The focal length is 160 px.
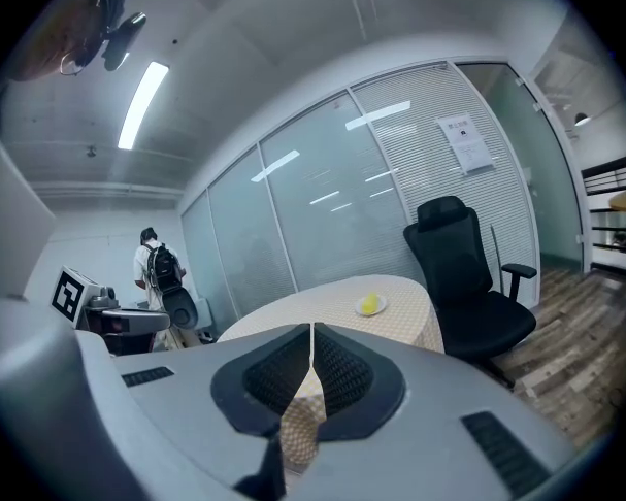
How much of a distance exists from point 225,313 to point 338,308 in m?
2.074

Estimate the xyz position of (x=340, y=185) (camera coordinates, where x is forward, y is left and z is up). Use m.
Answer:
(1.191, -0.225, 0.527)

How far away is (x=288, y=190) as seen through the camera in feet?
4.548

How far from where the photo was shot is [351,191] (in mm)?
1166

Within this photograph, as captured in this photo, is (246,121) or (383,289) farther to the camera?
(246,121)

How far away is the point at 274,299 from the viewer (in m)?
1.587

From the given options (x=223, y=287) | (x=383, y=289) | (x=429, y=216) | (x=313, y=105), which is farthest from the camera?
(x=223, y=287)

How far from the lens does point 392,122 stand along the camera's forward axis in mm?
944

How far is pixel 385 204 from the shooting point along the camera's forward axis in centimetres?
107.7

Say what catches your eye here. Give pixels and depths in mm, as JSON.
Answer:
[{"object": "corn cob", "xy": [368, 306], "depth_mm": 525}]

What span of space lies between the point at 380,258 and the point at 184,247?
3.053m

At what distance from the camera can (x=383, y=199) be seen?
1078mm

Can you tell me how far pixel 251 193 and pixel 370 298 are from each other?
1556mm

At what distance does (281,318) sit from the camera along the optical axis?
742mm

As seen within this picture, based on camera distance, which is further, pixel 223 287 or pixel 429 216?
pixel 223 287

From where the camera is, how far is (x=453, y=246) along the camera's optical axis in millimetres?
779

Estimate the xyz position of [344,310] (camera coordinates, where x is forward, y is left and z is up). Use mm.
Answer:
(618, -132, -250)

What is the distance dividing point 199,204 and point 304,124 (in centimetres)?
190.6
